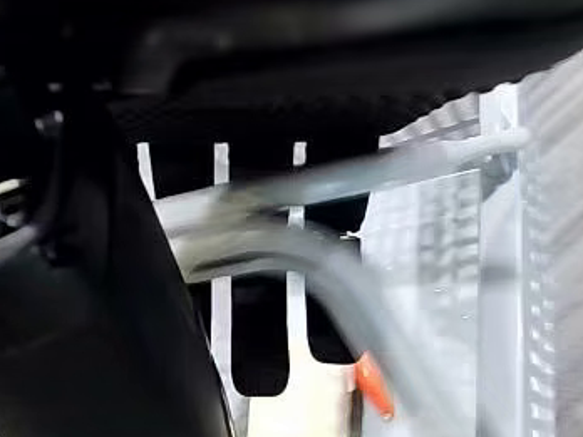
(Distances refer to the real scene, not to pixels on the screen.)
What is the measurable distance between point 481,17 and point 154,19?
30 mm

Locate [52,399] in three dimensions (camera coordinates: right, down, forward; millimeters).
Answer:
(-27, 20, 52)

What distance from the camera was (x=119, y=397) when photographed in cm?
5.6

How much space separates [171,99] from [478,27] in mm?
32

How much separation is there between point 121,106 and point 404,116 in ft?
0.134

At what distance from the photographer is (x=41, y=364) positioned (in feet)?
0.162

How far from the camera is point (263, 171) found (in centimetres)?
10.1

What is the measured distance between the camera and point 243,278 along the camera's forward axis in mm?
112

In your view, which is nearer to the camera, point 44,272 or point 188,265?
point 44,272

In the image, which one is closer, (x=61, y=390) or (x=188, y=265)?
(x=61, y=390)

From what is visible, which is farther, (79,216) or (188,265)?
(188,265)

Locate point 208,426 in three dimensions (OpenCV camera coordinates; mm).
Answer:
(-12, 30, 69)

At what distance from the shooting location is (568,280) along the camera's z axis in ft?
2.074

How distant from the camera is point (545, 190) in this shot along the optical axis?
0.699 meters

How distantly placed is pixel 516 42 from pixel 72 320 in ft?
0.171

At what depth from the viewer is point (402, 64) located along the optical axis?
0.056 meters

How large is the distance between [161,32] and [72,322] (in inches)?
1.15

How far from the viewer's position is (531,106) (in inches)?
30.23

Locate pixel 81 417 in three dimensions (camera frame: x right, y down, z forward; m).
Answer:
(-0.025, 0.024, 0.055)

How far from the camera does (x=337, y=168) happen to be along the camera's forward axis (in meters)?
0.104

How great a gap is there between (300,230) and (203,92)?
0.055 m
